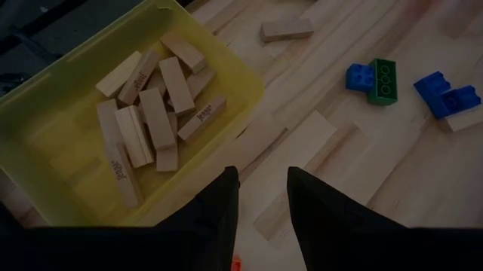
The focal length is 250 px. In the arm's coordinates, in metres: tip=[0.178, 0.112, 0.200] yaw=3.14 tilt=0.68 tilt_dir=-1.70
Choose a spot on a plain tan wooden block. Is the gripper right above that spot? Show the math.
Plain tan wooden block: at (212, 110)
Spot straight below the gripper: (235, 205)
Gap right in the image ≈ -0.033 m
Gap up in the image ≈ 0.114 m
Image right, in the arm's axes = (cos(yaw), sin(yaw)) = (cos(3.14), sin(3.14)) = (-1.000, 0.002)
Image up, in the arm's axes = (-sin(yaw), cos(yaw)) = (-0.002, -1.000)
Move = gap right * image right + gap up * image up = -0.033 * (-1.000, 0.002) + 0.114 * (-0.002, -1.000) = (0.033, -0.114) m
Goal = tip + move = (0.178, 0.112) + (0.033, -0.114) = (0.211, -0.002) m
Length of the move = sqrt(0.033^2 + (-0.114)^2) = 0.119 m
Lined up (within 0.02 m)? 0.119 >= 0.02, so no
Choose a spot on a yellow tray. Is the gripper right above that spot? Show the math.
Yellow tray: at (53, 159)
Spot straight below the gripper: (235, 205)
Gap right in the image ≈ -0.227 m
Gap up in the image ≈ 0.054 m
Image right, in the arm's axes = (cos(yaw), sin(yaw)) = (cos(3.14), sin(3.14)) = (-1.000, 0.002)
Image up, in the arm's axes = (-sin(yaw), cos(yaw)) = (-0.002, -1.000)
Move = gap right * image right + gap up * image up = -0.227 * (-1.000, 0.002) + 0.054 * (-0.002, -1.000) = (0.227, -0.054) m
Goal = tip + move = (0.178, 0.112) + (0.227, -0.054) = (0.405, 0.058) m
Length of the move = sqrt(0.227^2 + (-0.054)^2) = 0.233 m
Lined up (within 0.02 m)? 0.233 >= 0.02, so no
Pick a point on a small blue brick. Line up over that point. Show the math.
Small blue brick: at (359, 74)
Spot straight below the gripper: (235, 205)
Gap right in the image ≈ 0.173 m
Gap up in the image ≈ 0.179 m
Image right, in the arm's axes = (cos(yaw), sin(yaw)) = (cos(3.14), sin(3.14)) = (-1.000, 0.002)
Image up, in the arm's axes = (-sin(yaw), cos(yaw)) = (-0.002, -1.000)
Move = gap right * image right + gap up * image up = 0.173 * (-1.000, 0.002) + 0.179 * (-0.002, -1.000) = (-0.173, -0.179) m
Goal = tip + move = (0.178, 0.112) + (-0.173, -0.179) = (0.005, -0.067) m
Length of the move = sqrt((-0.173)^2 + (-0.179)^2) = 0.249 m
Lined up to begin with (within 0.02 m)? 0.249 >= 0.02, so no
